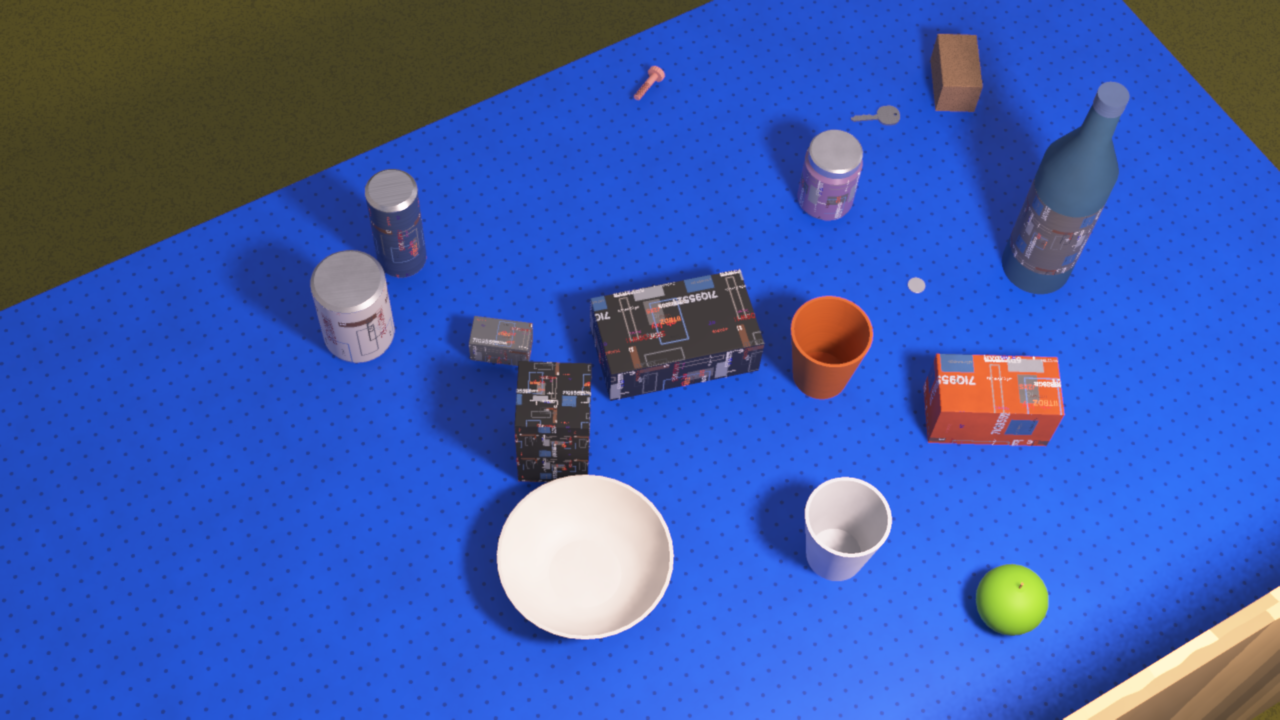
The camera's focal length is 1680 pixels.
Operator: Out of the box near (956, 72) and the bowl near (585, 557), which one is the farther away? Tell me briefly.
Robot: It would be the box.
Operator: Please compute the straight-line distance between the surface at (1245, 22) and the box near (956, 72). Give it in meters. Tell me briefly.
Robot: About 1.22m.
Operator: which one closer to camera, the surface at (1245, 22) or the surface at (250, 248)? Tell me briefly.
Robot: I'd say the surface at (250, 248).
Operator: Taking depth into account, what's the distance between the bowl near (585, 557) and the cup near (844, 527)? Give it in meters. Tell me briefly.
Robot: It's about 0.26m.
